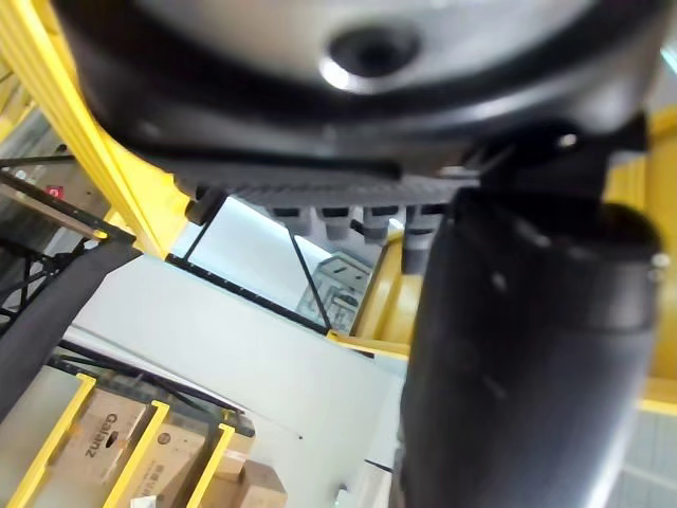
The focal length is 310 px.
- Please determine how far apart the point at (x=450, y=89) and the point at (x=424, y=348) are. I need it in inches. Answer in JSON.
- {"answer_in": 1.9}
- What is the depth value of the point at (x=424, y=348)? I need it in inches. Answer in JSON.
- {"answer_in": 2.6}
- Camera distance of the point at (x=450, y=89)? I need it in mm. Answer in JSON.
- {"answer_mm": 45}
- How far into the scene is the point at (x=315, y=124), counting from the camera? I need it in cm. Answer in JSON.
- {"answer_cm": 4.8}
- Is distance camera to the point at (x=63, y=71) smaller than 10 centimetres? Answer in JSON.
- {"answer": false}
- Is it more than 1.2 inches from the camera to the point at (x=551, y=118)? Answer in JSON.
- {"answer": true}
